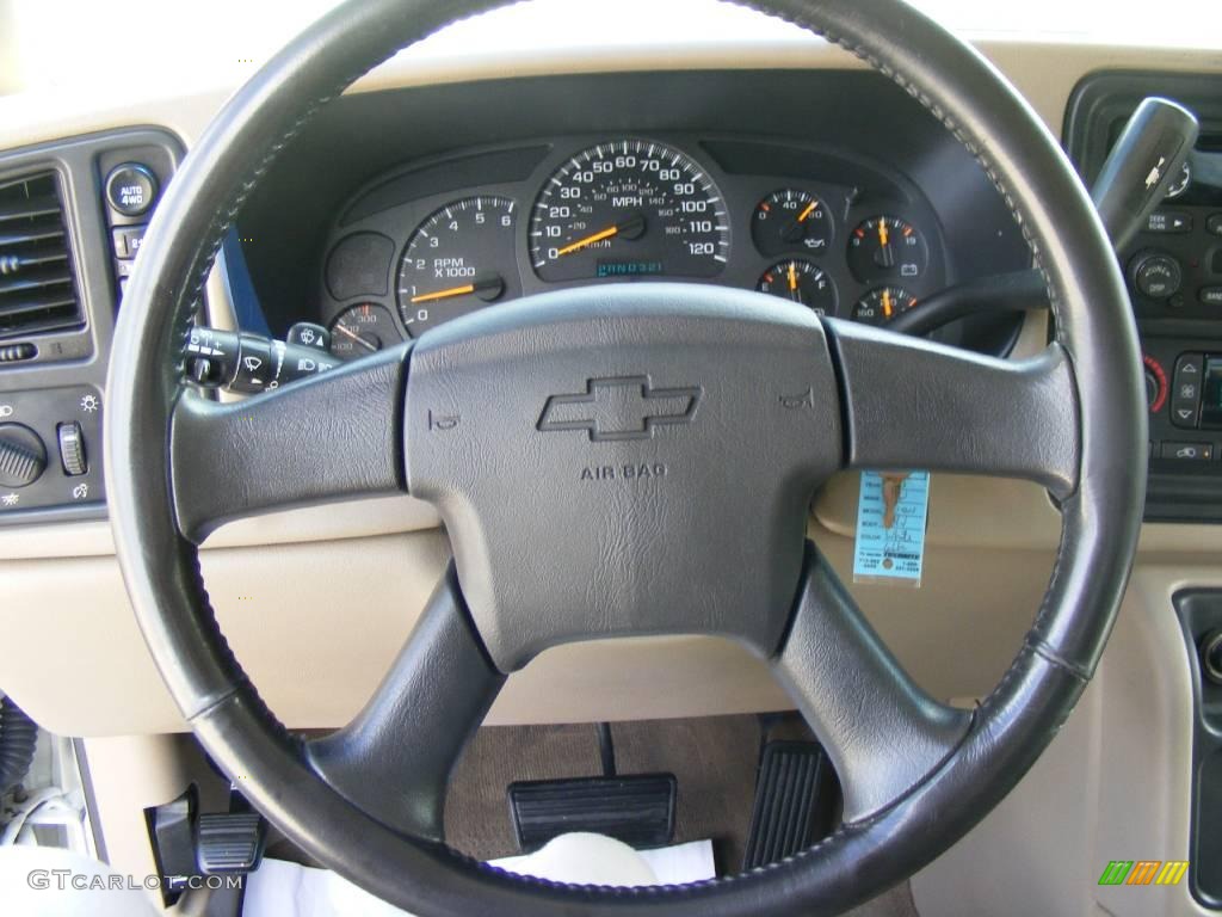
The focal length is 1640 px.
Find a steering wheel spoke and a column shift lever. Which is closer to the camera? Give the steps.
Steering wheel spoke: pixel (861, 699), depth ≈ 66.2 cm
Column shift lever: pixel (1142, 166), depth ≈ 74.7 cm
Compare the depths: 66.2 < 74.7
Closer to the camera: steering wheel spoke
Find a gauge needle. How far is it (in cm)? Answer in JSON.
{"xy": [475, 288], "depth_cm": 93.1}
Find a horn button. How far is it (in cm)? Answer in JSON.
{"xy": [624, 460], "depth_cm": 65.5}
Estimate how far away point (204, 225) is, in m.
0.64
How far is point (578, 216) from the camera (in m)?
0.92
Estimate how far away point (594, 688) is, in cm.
92.3
